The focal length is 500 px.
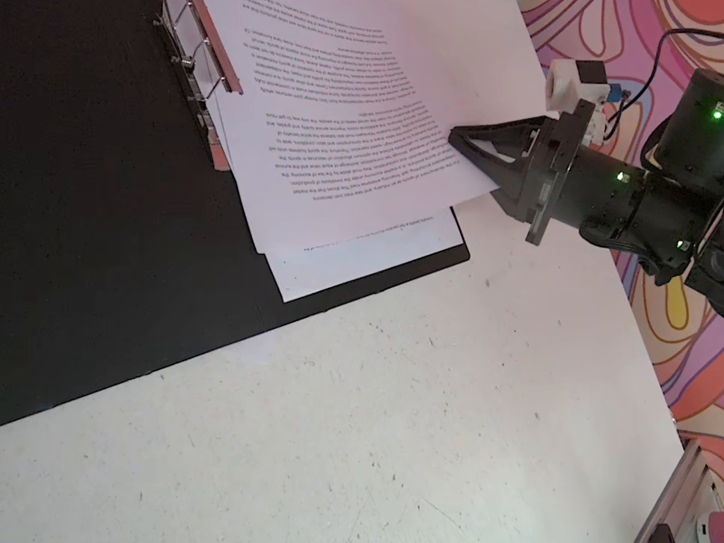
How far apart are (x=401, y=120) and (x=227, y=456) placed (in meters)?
0.33

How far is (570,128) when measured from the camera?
0.35 m

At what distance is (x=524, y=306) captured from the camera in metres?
0.52

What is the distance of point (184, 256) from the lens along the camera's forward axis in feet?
1.05

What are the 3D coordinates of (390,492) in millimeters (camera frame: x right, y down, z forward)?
(22, 149, 348)

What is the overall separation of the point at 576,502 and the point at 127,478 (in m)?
0.41

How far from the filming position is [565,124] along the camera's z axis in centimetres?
35.5

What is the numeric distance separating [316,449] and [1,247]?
19.1 cm

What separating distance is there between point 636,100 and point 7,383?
76.8 centimetres

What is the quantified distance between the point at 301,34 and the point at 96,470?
34.1 cm

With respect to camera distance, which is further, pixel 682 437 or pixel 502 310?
pixel 682 437

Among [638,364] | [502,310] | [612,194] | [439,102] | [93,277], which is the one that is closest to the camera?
[93,277]

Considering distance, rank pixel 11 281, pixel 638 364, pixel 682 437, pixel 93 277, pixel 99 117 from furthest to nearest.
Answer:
pixel 682 437 → pixel 638 364 → pixel 99 117 → pixel 93 277 → pixel 11 281

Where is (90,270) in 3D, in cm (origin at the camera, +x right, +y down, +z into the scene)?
(-13.8, 0.2, 28.8)

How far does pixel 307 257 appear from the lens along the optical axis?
0.37 m

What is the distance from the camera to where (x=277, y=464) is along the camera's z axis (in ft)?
1.02

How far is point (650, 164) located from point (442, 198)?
0.615 feet

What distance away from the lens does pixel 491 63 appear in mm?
638

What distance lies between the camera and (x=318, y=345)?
355 mm

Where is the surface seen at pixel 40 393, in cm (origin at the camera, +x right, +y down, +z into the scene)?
(-14.7, 5.5, 25.6)

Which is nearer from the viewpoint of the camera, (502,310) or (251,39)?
(251,39)

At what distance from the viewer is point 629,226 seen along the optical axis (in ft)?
1.18
